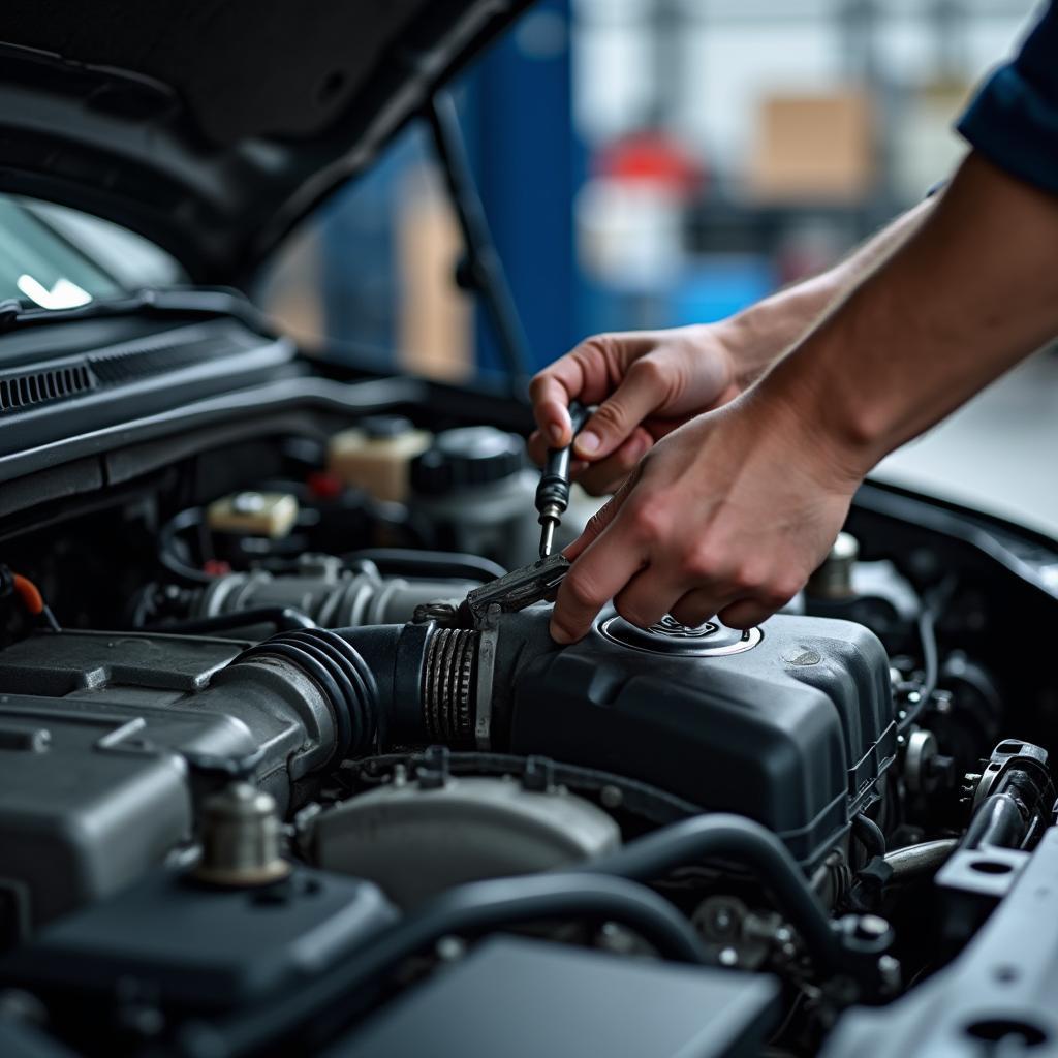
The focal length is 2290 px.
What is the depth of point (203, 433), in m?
1.957
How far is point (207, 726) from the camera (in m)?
1.423
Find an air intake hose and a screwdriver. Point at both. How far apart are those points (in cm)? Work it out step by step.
Air intake hose: at (332, 681), depth: about 151.1 cm
Screwdriver: at (556, 484), depth: about 165.8 cm
Difference across the image: about 20.0 cm
Depth difference = 165.8 - 151.1 = 14.7 cm
Distance = sqrt(difference across the image^2 + depth difference^2) = sqrt(20.0^2 + 14.7^2) = 24.8 cm
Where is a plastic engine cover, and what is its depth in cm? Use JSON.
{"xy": [713, 715], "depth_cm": 141.3}
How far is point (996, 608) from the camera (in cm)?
191.7
